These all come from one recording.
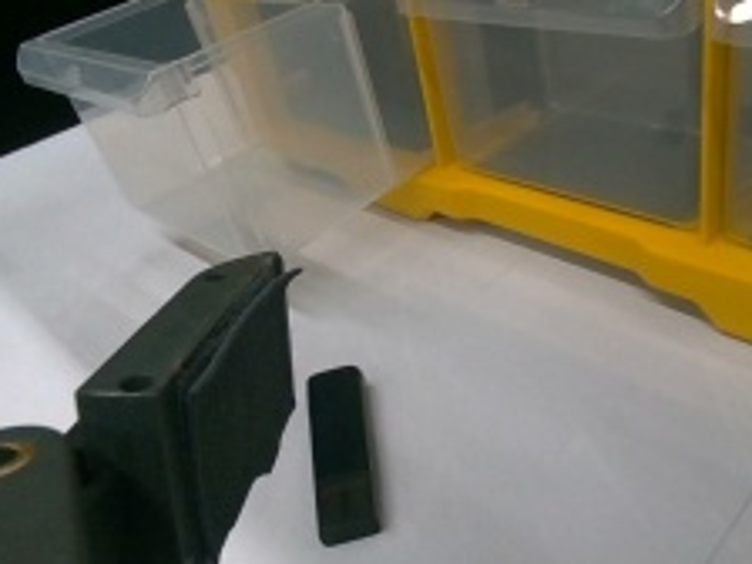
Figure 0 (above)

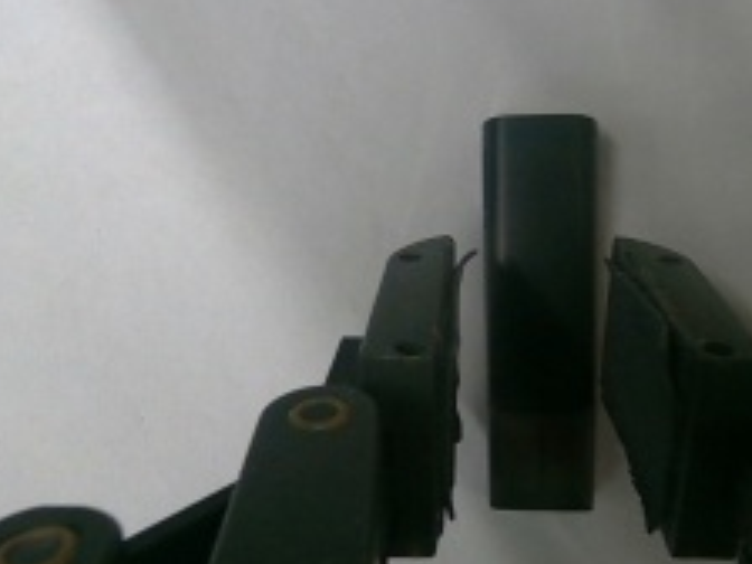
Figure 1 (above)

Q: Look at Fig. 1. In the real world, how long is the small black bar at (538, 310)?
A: 6.0 cm
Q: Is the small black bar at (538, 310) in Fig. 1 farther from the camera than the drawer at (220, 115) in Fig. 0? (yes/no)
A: No
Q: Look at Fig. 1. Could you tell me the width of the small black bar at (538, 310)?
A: 1.6 cm
